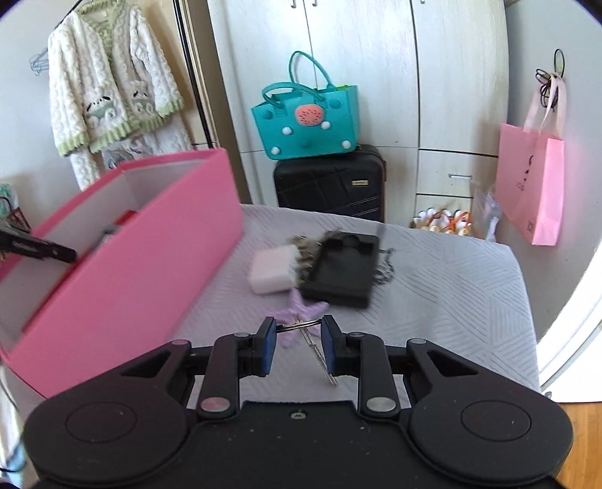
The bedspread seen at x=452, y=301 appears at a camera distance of 22.7 centimeters.
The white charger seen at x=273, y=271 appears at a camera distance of 25.7 centimeters.
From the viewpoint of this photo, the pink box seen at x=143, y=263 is 20.0 centimeters away.
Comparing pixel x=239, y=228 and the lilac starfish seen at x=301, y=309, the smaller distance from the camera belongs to the lilac starfish seen at x=301, y=309.
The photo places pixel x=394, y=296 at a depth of 24.7 centimeters.
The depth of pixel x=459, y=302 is 22.7 centimeters.
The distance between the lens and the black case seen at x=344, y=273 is 26.1 centimeters.
